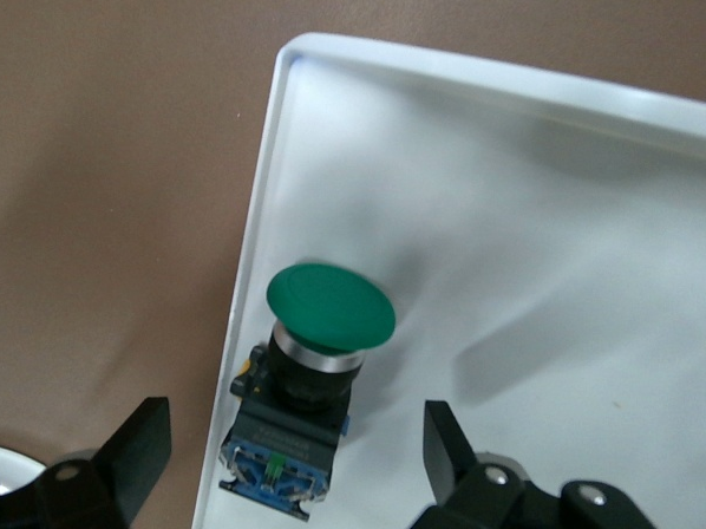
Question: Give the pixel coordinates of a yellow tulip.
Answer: I can't answer that: there isn't a yellow tulip in the photo.

Question: Give a pixel on a button, and its distance along the optical axis in inches.
Answer: [320, 352], 6.3 inches

